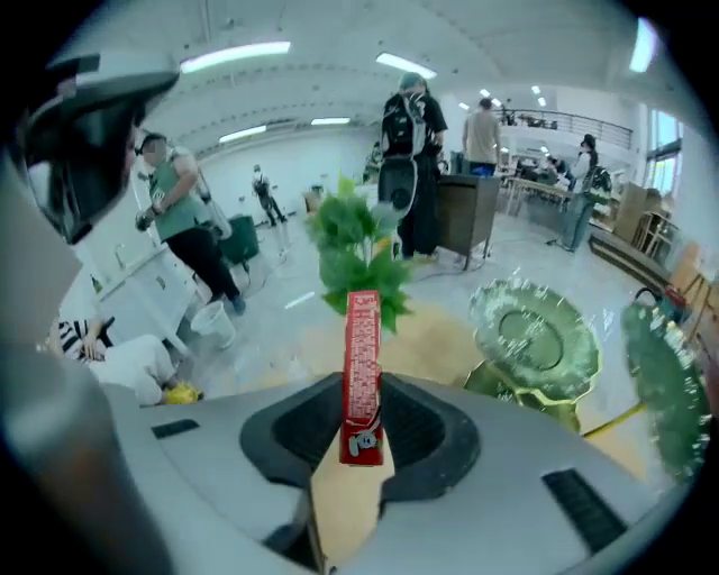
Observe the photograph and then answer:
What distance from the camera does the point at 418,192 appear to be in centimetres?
113.0

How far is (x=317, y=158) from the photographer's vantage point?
4627 mm

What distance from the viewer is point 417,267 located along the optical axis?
147.1cm

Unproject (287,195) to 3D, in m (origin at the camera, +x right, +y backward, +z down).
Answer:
(-2.368, -4.841, -3.037)

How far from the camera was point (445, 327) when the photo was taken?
918mm

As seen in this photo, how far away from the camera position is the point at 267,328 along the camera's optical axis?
1.154 m

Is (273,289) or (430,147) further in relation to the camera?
(273,289)

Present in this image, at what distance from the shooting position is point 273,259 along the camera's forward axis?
219.6cm

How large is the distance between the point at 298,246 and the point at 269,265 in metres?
0.578

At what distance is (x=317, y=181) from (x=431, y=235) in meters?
5.229

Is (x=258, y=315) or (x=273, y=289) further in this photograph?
(x=273, y=289)

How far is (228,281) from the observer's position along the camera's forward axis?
4.239ft

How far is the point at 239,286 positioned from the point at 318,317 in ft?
4.120

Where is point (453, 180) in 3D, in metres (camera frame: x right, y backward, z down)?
(0.687, -1.045, -0.816)

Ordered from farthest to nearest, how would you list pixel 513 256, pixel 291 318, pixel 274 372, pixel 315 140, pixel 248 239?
pixel 315 140 > pixel 248 239 > pixel 513 256 > pixel 291 318 > pixel 274 372

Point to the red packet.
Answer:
(363,377)

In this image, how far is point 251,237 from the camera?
7.735 feet

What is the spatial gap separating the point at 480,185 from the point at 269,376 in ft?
5.907
